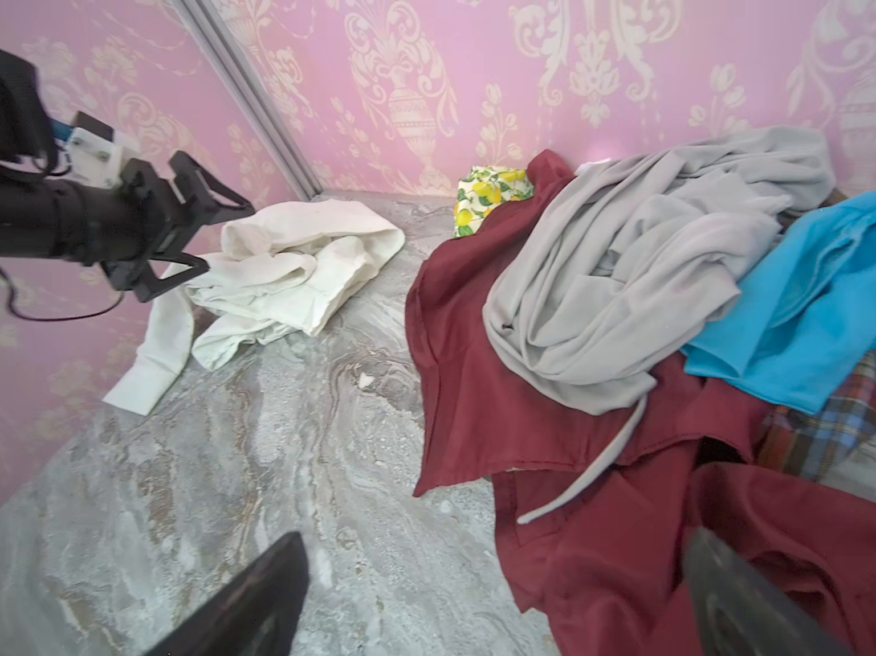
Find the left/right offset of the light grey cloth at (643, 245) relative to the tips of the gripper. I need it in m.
Should be 0.117 m right.
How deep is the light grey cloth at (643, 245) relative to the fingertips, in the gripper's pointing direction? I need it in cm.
Roughly 22.3 cm.
